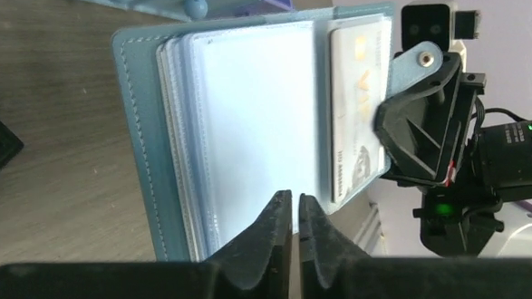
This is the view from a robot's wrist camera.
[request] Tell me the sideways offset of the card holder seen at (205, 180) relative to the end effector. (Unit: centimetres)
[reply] Should be 2.9 centimetres left.
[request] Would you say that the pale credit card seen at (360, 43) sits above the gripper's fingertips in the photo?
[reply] Yes.
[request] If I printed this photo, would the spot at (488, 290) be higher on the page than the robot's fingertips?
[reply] No.
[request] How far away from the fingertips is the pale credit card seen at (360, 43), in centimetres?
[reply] approx 8.5 centimetres
